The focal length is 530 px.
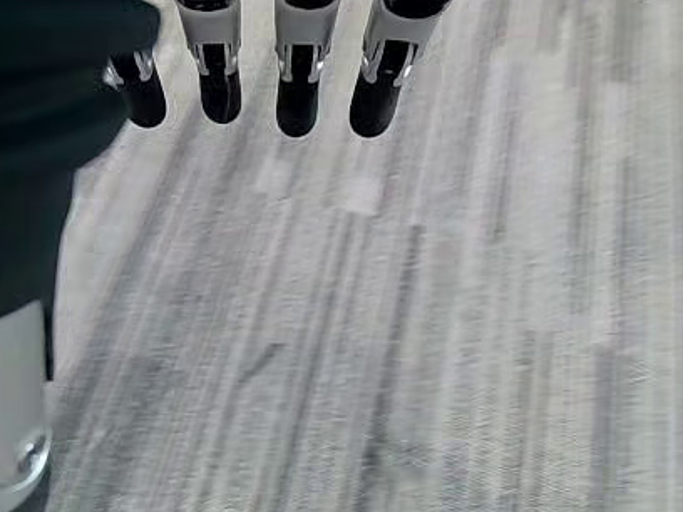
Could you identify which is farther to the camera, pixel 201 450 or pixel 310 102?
pixel 201 450

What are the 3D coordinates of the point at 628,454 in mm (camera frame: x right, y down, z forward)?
(225, 158, 470)

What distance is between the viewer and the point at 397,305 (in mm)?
507

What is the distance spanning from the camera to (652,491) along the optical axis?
46.0 cm

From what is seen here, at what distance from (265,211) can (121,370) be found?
21.2 centimetres

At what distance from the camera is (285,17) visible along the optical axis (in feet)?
0.453

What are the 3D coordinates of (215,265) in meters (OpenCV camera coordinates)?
(-0.126, 0.009, 0.517)

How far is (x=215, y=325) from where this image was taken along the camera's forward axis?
1.611ft

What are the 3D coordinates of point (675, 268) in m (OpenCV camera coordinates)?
(0.295, 0.011, 0.535)

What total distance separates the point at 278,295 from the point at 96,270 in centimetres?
19.1

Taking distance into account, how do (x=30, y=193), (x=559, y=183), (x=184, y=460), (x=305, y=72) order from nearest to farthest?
(x=30, y=193)
(x=305, y=72)
(x=184, y=460)
(x=559, y=183)

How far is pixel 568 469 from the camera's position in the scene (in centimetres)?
46.3

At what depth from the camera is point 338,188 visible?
1.829 ft

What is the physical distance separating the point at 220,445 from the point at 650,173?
0.485 metres

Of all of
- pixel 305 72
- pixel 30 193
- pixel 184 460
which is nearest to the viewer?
pixel 30 193

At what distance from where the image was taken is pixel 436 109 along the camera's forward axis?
60.2 centimetres

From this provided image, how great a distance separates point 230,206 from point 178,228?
2.33 inches

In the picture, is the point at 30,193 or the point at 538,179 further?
the point at 538,179

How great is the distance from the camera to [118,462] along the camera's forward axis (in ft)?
1.442

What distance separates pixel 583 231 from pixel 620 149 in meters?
0.104

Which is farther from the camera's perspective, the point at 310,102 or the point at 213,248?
the point at 213,248

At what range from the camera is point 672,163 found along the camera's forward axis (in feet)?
1.893

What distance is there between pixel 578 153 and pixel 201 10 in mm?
527
